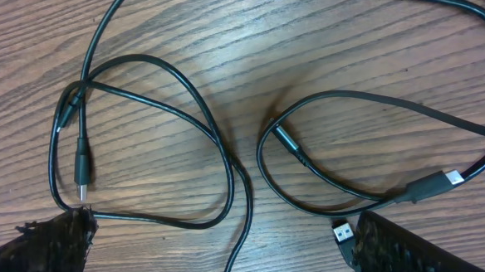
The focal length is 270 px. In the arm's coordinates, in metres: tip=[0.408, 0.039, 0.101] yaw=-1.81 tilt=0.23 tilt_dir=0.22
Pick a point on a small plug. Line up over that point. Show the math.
Small plug: at (81, 179)
Where the gripper would land: (241, 139)
Error right in the picture: about -0.125 m
Error up in the picture: about -0.035 m
Picture right, in the arm's axes = (cos(yaw), sin(yaw)) = (cos(-1.81), sin(-1.81)) = (-0.237, -0.972)
Picture up, in the arm's axes = (-sin(yaw), cos(yaw)) = (0.972, -0.237)
Move = error right * picture right + error up * picture up = -0.125 * (-0.237, -0.972) + (-0.035) * (0.972, -0.237) = (-0.004, 0.130) m
Goal = tip + move = (0.408, 0.039) + (-0.004, 0.130) = (0.404, 0.169) m
Length of the move = sqrt((-0.004)^2 + 0.130^2) = 0.130 m
Lined up already (within 0.02 m)? 0.130 >= 0.02, so no
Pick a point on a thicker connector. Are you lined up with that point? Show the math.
Thicker connector: at (438, 183)
Where the gripper would land: (241, 139)
Error right in the picture: about 0.126 m
Error up in the picture: about -0.019 m
Picture right, in the arm's axes = (cos(yaw), sin(yaw)) = (cos(-1.81), sin(-1.81)) = (-0.237, -0.972)
Picture up, in the arm's axes = (-sin(yaw), cos(yaw)) = (0.972, -0.237)
Move = error right * picture right + error up * picture up = 0.126 * (-0.237, -0.972) + (-0.019) * (0.972, -0.237) = (-0.048, -0.118) m
Goal = tip + move = (0.408, 0.039) + (-0.048, -0.118) = (0.360, -0.079) m
Length of the move = sqrt((-0.048)^2 + (-0.118)^2) = 0.127 m
Lined up (within 0.02 m)? 0.127 >= 0.02, so no
